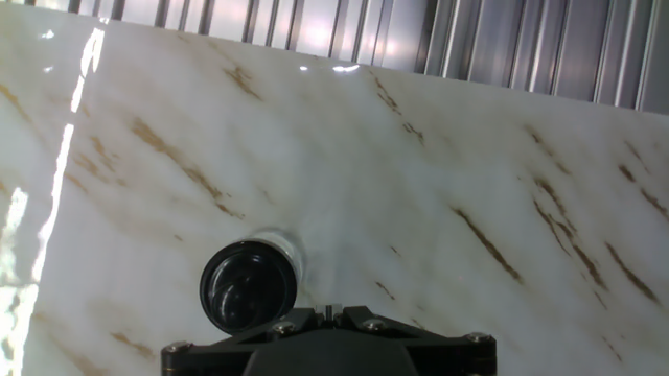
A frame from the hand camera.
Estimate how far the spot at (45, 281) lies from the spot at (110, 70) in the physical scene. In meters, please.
0.193 m
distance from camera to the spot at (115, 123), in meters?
0.417 m
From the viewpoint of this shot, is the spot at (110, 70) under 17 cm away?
No
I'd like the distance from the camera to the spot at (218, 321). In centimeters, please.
30.0 cm
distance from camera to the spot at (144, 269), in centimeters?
41.5 cm
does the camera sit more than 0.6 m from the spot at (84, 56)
No
